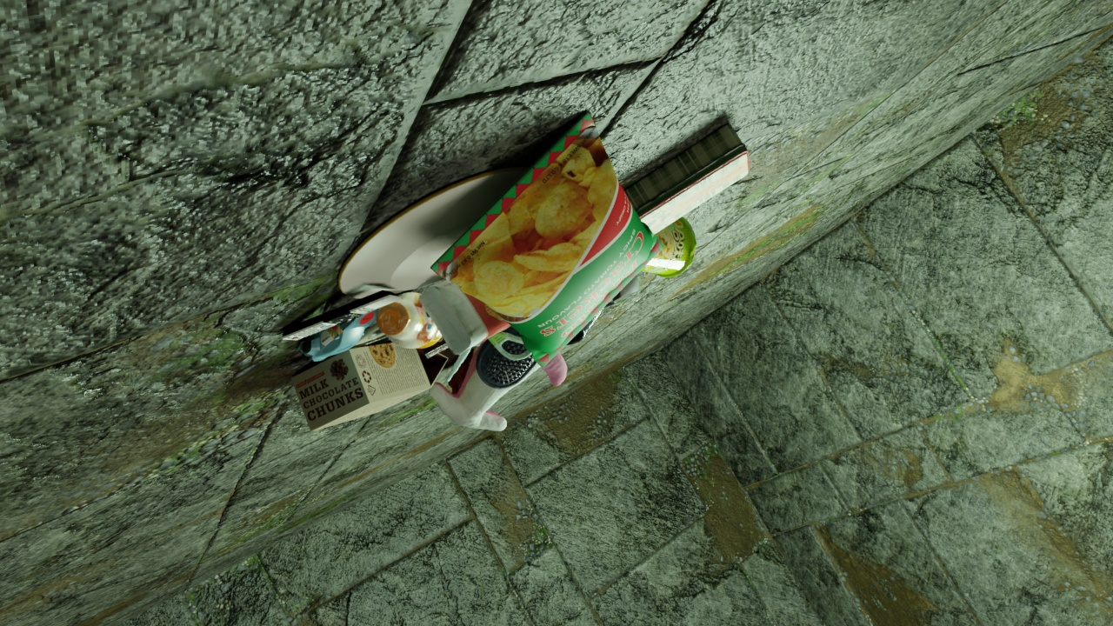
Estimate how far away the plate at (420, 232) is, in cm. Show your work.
Edge pixels: (349, 293), (523, 168)
True size across the line of sight ≈ 21.4 cm
Apparent size = √((523 - 349)² + (293 - 168)²) = 214 px
Focal length ≈ 800 px
Depth = focal length × true size / apparent size = 800 × 21.4 / 214 = 80.0 cm
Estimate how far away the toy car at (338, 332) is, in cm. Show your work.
Edge pixels: (300, 349), (376, 311)
True size across the line of sight ≈ 9.3 cm
Apparent size = √((376 - 300)² + (349 - 311)²) = 85 px
Depth = focal length × true size / apparent size = 800 × 9.3 / 85 = 87.5 cm
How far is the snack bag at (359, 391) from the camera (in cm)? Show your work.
Edge pixels: (302, 410), (444, 358)
True size across the line of sight ≈ 19.8 cm
Apparent size = √((444 - 302)² + (410 - 358)²) = 151 px
Depth = focal length × true size / apparent size = 800 × 19.8 / 151 = 104.9 cm
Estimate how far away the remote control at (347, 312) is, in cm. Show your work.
Edge pixels: (282, 337), (398, 293)
True size across the line of sight ≈ 12.4 cm
Apparent size = √((398 - 282)² + (337 - 293)²) = 124 px
Depth = focal length × true size / apparent size = 800 × 12.4 / 124 = 80.0 cm
